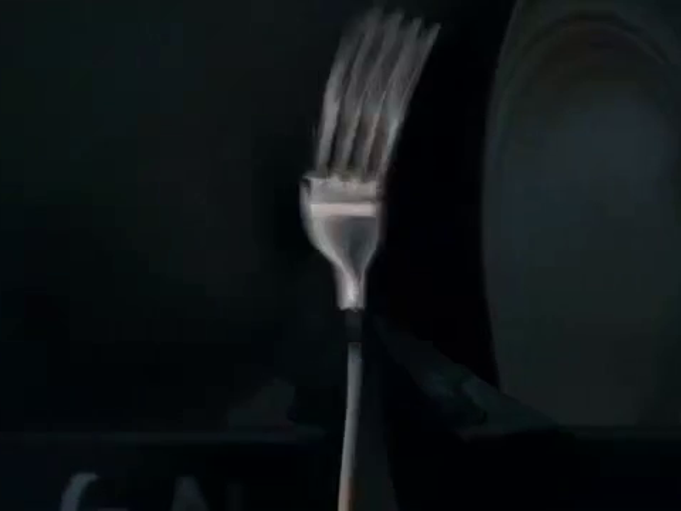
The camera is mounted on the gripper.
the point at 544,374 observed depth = 19 cm
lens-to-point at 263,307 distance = 13 cm
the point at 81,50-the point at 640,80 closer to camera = the point at 81,50
